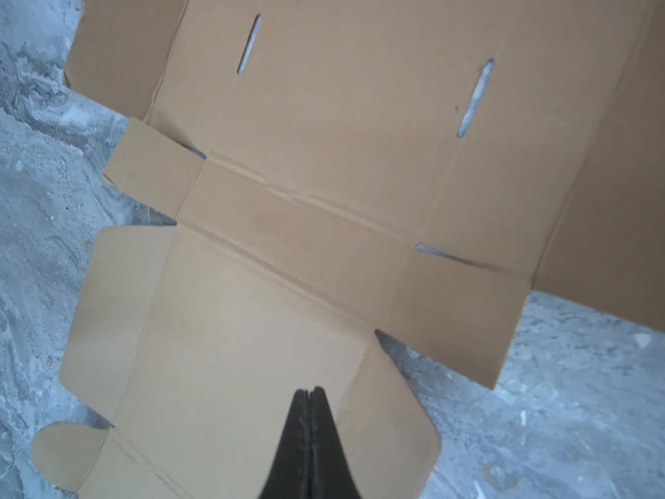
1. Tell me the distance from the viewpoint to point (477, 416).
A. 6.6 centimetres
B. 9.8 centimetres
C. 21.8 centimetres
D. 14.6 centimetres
D
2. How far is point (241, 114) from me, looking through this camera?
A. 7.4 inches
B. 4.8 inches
A
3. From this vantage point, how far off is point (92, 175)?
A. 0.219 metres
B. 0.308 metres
A
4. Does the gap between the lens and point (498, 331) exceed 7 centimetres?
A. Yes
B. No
A
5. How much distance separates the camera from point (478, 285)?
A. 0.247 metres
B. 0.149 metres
B
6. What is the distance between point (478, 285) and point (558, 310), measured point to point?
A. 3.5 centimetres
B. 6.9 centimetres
A
